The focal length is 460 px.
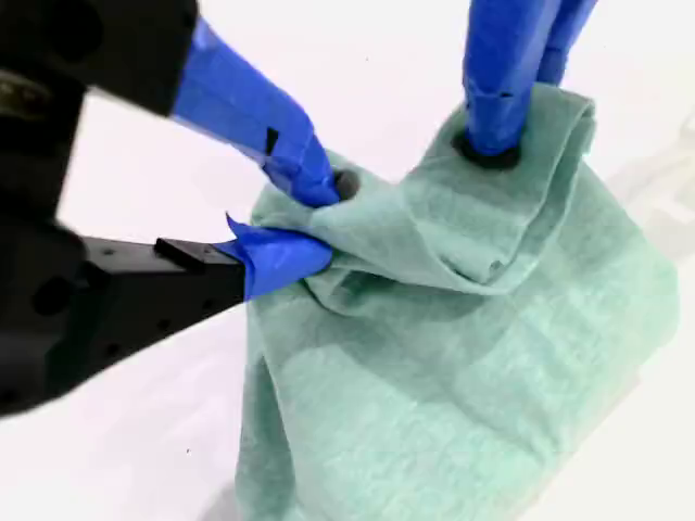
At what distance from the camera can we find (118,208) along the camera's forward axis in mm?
360

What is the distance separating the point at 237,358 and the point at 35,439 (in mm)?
113

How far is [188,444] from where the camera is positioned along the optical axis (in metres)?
0.220

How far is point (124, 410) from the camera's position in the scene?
0.243 m

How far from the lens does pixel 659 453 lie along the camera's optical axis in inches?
6.56

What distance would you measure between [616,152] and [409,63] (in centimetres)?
18.7

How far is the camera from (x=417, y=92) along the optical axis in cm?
34.5

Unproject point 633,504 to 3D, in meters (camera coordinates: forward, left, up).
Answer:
(0.160, -0.087, -0.093)

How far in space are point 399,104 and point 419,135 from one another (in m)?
0.044

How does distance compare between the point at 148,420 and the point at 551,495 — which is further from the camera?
the point at 148,420

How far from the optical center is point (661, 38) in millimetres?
304

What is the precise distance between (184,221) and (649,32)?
0.339 metres

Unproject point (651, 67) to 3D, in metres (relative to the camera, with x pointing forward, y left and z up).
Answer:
(0.291, -0.169, 0.122)

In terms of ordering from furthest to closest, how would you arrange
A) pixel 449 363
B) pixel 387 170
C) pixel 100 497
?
pixel 387 170 → pixel 100 497 → pixel 449 363

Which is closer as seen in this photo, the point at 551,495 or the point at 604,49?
the point at 551,495

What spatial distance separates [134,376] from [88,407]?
0.088ft

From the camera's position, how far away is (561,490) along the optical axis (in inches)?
6.59

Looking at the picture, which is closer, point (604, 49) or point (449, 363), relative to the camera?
point (449, 363)

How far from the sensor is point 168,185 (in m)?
0.362

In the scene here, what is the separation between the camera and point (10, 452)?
0.808ft

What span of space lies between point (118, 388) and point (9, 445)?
0.063 metres

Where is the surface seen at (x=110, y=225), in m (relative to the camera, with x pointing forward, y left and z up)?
(0.349, 0.192, 0.021)

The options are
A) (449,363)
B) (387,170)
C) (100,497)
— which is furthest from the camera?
(387,170)
